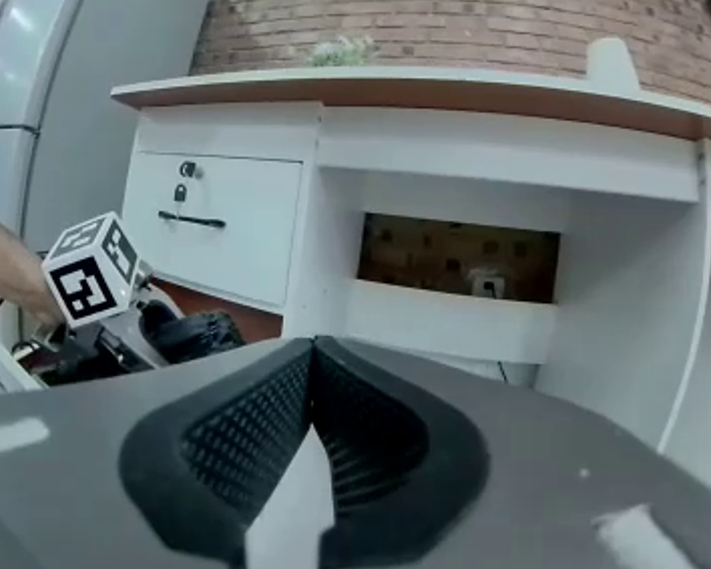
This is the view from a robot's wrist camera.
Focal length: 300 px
Input: So how far away from us is the spot at (171, 105) in this picture?
[1] 0.204 m
[2] 0.357 m
[3] 0.623 m
[4] 1.089 m
Output: 2
Input: depth from camera for the spot at (87, 113)
[1] 0.209 m
[2] 0.329 m
[3] 0.133 m
[4] 0.517 m
Output: 4
Input: The spot at (87, 95) nearer to the lens than the spot at (185, 59)?
[1] Yes
[2] No
Output: 1
Input: distance from camera to the spot at (354, 290)?
[1] 0.794 m
[2] 1.577 m
[3] 3.134 m
Output: 1
Input: Camera distance of the spot at (43, 83)?
[1] 0.215 m
[2] 0.636 m
[3] 0.369 m
[4] 1.094 m
Output: 3
Input: what depth is the spot at (157, 165) at
[1] 0.201 m
[2] 0.107 m
[3] 0.712 m
[4] 0.378 m
Output: 4
Input: Distance from the spot at (157, 165) to the spot at (87, 113)?
[1] 1.029 m
[2] 0.474 m
[3] 2.235 m
Output: 2
